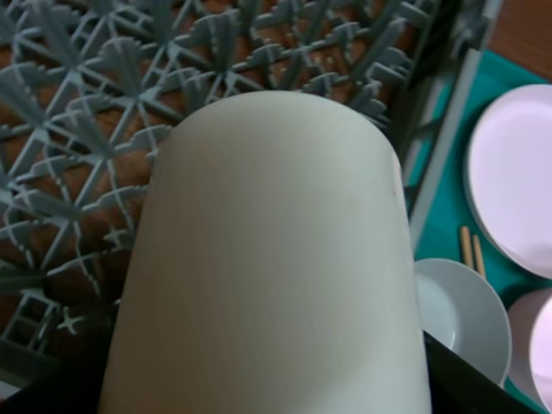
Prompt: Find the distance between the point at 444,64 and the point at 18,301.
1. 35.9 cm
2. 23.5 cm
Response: 1.

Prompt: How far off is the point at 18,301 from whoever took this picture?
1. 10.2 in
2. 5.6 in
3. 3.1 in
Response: 1.

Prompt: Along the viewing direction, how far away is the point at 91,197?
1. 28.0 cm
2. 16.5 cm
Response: 1.

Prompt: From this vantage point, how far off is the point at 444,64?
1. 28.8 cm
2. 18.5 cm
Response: 1.

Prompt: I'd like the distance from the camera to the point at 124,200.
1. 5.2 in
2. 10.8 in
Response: 2.

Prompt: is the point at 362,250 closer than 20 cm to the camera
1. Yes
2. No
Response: 1.

